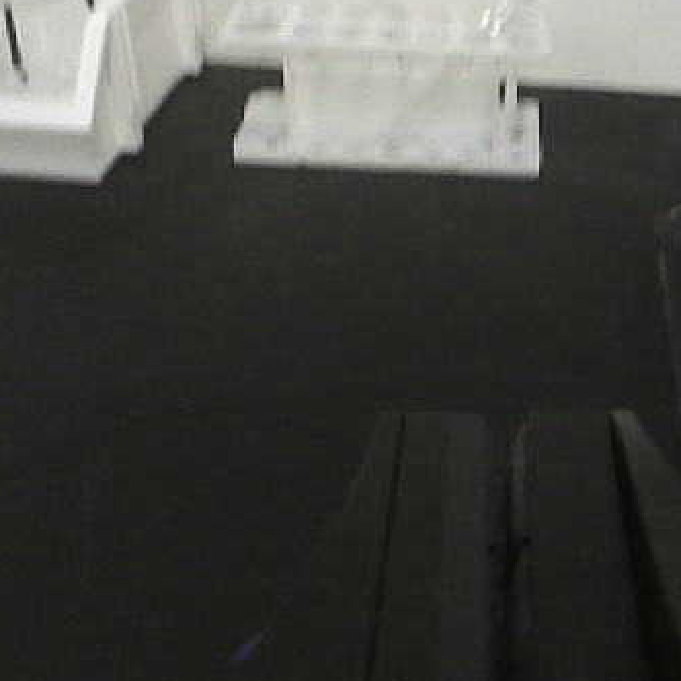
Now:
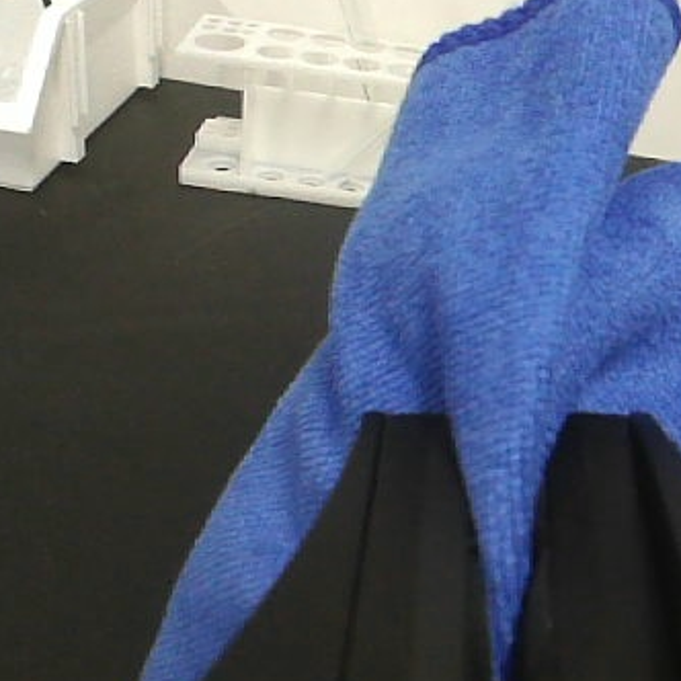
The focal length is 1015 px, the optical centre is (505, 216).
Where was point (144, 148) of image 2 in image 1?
[197, 132]
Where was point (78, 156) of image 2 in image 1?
[138, 146]
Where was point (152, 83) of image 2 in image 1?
[197, 70]
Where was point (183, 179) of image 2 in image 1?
[237, 159]
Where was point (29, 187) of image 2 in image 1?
[96, 180]
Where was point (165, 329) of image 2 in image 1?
[235, 303]
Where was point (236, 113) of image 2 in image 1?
[279, 91]
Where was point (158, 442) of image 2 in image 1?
[241, 407]
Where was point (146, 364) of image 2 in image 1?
[222, 336]
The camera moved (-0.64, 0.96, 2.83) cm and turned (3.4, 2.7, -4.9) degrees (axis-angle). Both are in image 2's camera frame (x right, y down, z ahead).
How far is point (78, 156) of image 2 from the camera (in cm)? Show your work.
In image 1: (138, 146)
Lens distortion: small
Without the rotation = (138, 146) rotated by (-3.4, -2.7, 4.9) degrees = (89, 172)
Parallax in y = 172 − 156 = 16 px
Pixels from centre = 172 − 216 = -44 px
Depth = (focal length × move down − pixels from centre × move ahead) / parallax = (1015 × 0.96 − (-44) × 2.83) / 16 = (974.4 − (-124.52)) / 16 = 1098.92 / 16 = 68.7 cm
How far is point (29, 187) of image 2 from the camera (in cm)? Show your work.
In image 1: (96, 180)
Lens distortion: small
Without the rotation = (96, 180) rotated by (-3.4, -2.7, 4.9) degrees = (42, 203)
Parallax in y = 203 − 187 = 16 px
Pixels from centre = 203 − 216 = -13 px
Depth = (focal length × move down − pixels from centre × move ahead) / parallax = (1015 × 0.96 − (-13) × 2.83) / 16 = (974.4 − (-36.79)) / 16 = 1011.19 / 16 = 63.2 cm
